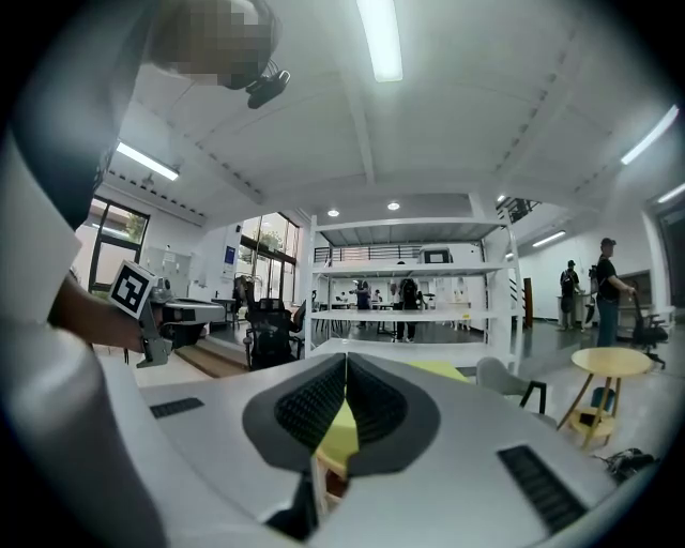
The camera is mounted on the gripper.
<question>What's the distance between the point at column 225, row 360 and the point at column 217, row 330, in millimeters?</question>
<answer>1829</answer>
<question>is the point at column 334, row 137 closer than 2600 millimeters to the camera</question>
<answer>yes</answer>
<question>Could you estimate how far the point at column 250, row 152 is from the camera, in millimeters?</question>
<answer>1629</answer>
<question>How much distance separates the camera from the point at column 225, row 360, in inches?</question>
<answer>82.7</answer>
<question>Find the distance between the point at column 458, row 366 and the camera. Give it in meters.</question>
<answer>1.067</answer>
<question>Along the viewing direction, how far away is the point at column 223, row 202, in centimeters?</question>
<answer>266.6</answer>
